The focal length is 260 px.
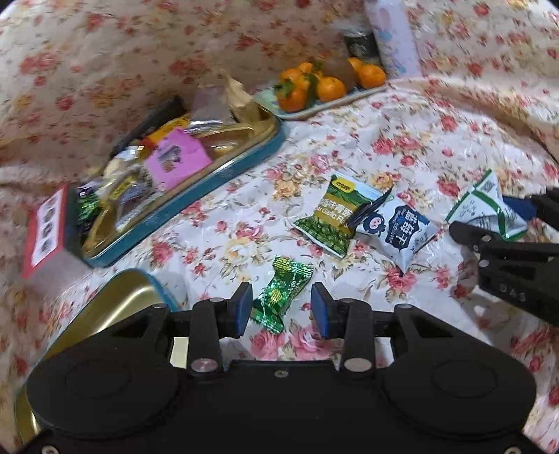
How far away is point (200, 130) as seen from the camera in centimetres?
29.4

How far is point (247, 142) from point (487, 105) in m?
0.327

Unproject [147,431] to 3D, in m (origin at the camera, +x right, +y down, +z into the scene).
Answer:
(-0.028, 0.043, 0.036)

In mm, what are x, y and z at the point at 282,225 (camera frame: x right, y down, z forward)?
(0, -2, 239)

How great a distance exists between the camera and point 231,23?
284 mm

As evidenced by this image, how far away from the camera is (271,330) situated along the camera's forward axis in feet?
0.589

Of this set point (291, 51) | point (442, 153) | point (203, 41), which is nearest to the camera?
point (442, 153)

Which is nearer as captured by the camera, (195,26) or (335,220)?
(335,220)

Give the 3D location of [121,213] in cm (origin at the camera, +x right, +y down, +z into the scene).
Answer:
(-17.4, -1.6, 24.3)

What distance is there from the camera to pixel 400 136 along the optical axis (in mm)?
270

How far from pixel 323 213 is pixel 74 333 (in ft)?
0.922

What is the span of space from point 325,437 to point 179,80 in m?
0.433

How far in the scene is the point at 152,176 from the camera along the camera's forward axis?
27.0 centimetres

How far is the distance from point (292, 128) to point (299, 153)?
53 mm

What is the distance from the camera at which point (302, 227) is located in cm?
22.2

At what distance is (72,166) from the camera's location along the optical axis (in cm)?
32.4

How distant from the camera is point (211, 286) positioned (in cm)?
22.0

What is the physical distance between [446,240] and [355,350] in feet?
0.558

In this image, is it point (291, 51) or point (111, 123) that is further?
point (291, 51)

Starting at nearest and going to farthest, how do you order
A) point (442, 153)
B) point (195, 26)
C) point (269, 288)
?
point (269, 288) < point (442, 153) < point (195, 26)

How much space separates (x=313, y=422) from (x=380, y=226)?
165 millimetres

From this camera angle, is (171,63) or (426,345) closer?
(426,345)

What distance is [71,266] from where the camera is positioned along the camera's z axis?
248mm
